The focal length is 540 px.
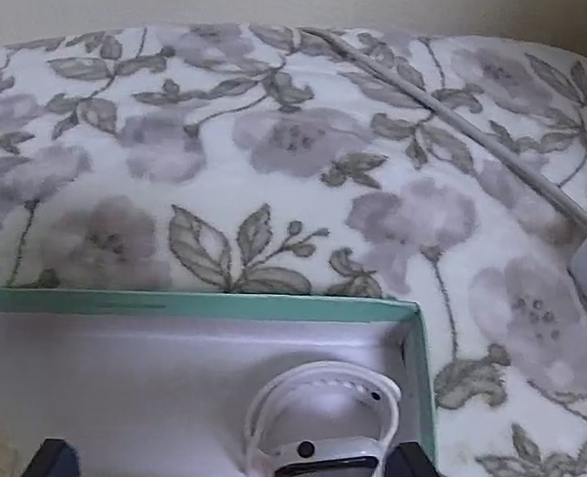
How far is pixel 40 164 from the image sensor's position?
0.288 meters

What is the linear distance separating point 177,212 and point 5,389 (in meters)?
0.122

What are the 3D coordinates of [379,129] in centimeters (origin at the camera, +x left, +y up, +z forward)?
(-5.1, 6.4, 30.8)

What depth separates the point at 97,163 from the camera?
0.946 ft

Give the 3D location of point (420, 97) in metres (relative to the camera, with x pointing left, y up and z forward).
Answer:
(-0.081, 0.090, 0.324)

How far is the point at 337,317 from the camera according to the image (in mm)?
213

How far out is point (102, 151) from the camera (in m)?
0.293

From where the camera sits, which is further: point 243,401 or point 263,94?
point 263,94

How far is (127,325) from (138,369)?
0.020 m

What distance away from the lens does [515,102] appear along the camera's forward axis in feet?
1.100

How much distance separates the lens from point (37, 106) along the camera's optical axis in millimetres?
322

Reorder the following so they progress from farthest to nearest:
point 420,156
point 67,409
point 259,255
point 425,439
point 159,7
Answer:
1. point 159,7
2. point 420,156
3. point 259,255
4. point 67,409
5. point 425,439

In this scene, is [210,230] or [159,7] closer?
[210,230]

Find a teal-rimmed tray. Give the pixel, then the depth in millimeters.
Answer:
(157, 299), 208 millimeters

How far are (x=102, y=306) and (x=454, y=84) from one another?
0.873 ft

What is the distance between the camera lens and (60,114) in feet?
1.039

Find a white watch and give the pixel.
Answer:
(322, 432)

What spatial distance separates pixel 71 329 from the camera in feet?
0.720

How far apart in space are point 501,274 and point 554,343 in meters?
0.043
